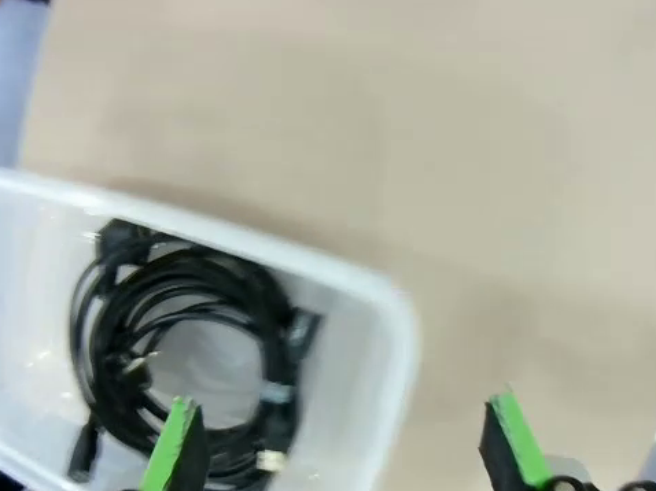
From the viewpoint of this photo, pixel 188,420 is 12.9 centimeters away.
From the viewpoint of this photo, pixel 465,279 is 34.1 centimeters away.
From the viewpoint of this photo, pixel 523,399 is 34.6 centimeters away.
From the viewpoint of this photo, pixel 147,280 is 32.8 centimeters away.
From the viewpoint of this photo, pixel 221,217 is 36.0 centimeters away.
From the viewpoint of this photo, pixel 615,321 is 32.9 centimeters away.
